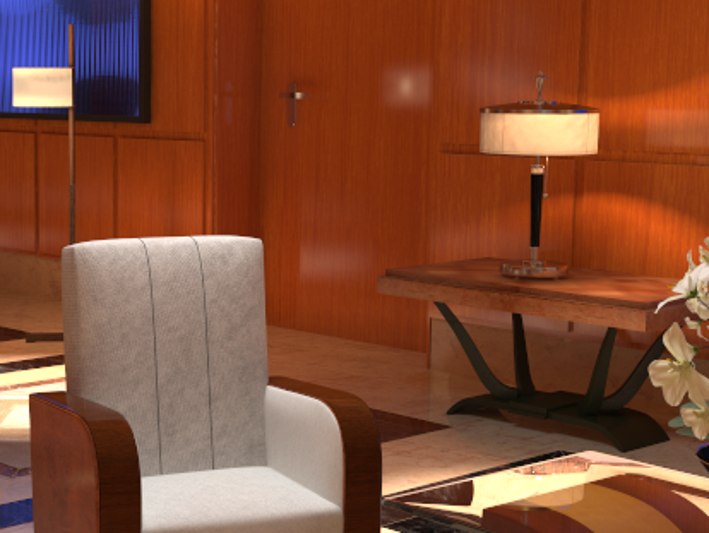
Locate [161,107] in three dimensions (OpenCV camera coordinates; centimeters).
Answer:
(-109, -90, 852)

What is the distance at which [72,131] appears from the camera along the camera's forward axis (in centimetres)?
776

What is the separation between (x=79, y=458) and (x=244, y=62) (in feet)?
16.9

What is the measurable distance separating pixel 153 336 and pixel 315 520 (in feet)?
2.09

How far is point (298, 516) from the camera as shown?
365cm

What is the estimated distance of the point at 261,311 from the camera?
4.05m

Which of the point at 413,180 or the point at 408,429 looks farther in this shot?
the point at 413,180

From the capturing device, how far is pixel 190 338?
3.92 meters

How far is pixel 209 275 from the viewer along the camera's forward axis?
3.96 meters

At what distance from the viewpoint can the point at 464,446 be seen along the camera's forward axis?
586 centimetres

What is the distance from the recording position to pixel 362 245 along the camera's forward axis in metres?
8.08

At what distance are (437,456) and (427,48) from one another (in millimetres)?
2678

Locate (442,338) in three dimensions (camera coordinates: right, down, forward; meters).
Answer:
(0.41, 0.34, 7.33)

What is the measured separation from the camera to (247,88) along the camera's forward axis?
843cm

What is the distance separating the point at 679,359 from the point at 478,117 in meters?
4.32

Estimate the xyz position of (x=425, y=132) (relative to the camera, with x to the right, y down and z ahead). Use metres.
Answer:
(0.35, -0.67, 7.73)

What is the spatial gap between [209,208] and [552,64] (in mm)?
2360

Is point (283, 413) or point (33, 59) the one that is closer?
point (283, 413)

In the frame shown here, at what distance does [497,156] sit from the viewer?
22.9 feet

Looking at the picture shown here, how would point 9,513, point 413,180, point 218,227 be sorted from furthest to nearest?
point 218,227 > point 413,180 > point 9,513

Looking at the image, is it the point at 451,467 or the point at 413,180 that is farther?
the point at 413,180

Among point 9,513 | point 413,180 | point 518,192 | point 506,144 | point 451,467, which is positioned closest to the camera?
point 9,513

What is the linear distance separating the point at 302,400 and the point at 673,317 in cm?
216
